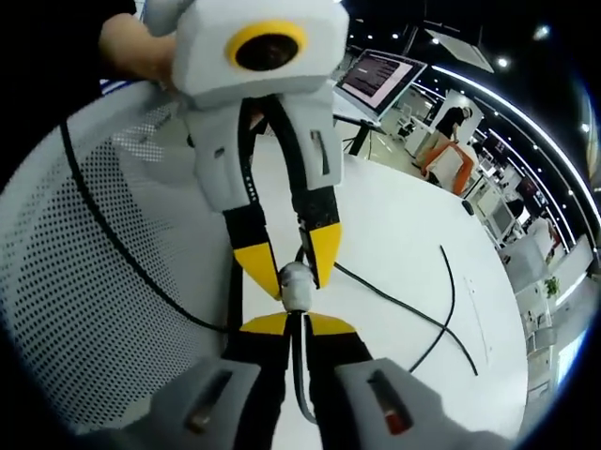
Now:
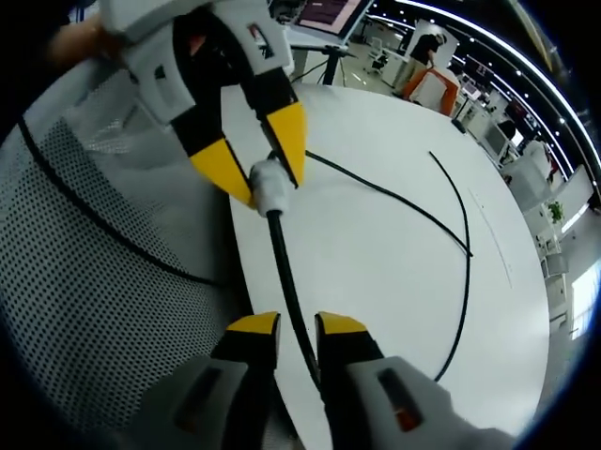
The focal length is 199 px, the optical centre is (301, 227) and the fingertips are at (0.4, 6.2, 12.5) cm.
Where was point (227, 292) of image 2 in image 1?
[223, 336]
